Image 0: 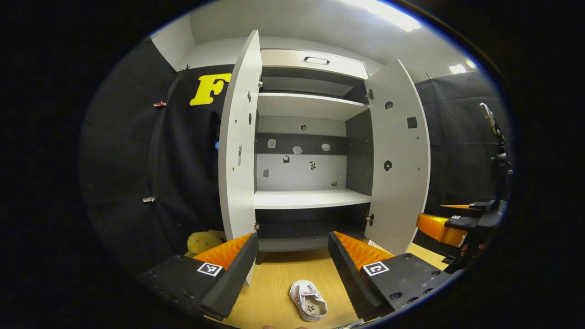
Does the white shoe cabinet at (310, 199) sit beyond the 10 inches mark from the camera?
yep

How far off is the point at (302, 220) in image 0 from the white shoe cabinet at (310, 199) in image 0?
It's about 9.6 inches.

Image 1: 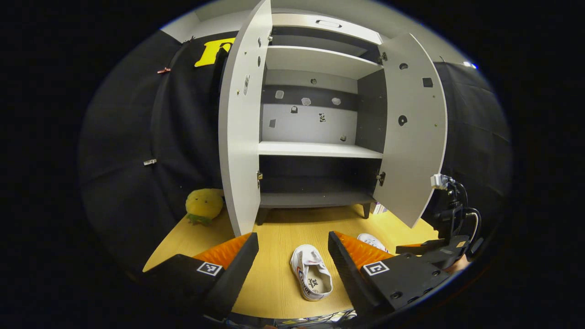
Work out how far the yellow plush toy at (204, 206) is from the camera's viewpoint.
Depth: 18.3 inches.

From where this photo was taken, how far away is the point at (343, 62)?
Depth: 17.6 inches.

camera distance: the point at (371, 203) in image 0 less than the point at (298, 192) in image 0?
yep

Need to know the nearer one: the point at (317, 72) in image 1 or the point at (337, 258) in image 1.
Should be the point at (337, 258) in image 1.

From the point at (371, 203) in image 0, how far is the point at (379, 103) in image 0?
Best guess: 17.4 inches.

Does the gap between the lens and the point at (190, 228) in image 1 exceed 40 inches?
nope

